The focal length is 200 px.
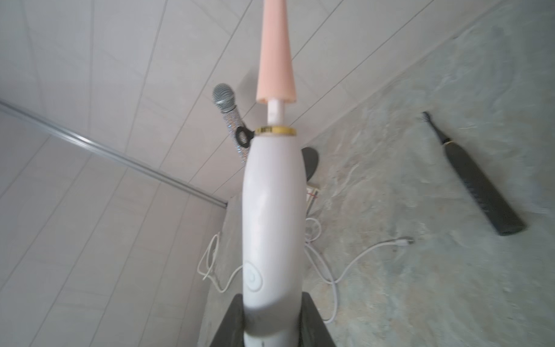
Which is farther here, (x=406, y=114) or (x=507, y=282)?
(x=406, y=114)

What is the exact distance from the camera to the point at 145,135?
2.327 feet

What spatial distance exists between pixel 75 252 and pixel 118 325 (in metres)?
0.26

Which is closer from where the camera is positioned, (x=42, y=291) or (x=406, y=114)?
(x=406, y=114)

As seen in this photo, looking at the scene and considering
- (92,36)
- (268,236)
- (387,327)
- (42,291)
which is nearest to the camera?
(268,236)

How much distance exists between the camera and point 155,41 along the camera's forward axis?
47.4 centimetres

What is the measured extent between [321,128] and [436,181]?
341mm

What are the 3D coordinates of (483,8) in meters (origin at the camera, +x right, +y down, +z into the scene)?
(0.369, -0.274, 0.399)

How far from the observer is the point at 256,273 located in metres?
0.07

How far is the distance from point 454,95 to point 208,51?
19.49 inches

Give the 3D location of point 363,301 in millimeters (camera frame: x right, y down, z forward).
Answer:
(142, 198, 333)

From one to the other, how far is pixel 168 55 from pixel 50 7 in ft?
0.79

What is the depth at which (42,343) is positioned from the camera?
51.0 cm

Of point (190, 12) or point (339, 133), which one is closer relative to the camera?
point (190, 12)

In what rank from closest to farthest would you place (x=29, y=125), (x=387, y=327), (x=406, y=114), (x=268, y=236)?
(x=268, y=236) → (x=387, y=327) → (x=406, y=114) → (x=29, y=125)

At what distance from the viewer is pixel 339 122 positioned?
22.47 inches

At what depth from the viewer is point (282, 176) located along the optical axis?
2.69 inches

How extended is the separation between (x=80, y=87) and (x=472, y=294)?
3.103 ft

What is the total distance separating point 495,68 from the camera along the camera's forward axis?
33.7cm

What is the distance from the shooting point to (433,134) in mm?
364

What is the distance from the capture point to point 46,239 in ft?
1.94

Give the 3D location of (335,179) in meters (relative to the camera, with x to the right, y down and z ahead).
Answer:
(0.139, 0.016, 0.494)

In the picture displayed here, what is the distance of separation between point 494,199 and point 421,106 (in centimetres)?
20.8
